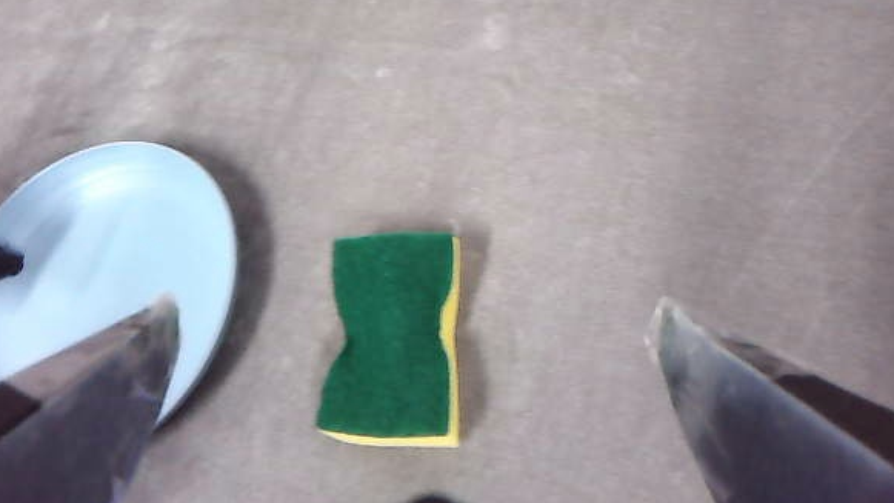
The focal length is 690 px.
The sponge is positioned to the gripper's left.
Aligning the TCP with the plate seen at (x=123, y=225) requires a shift to the left.
Only counting the approach direction, the sponge is forward of the fingertip plane by 6.0 in.
Ignoring sideways offset, the plate is ahead of the fingertips along the gripper's pointing direction by 11.4 in.
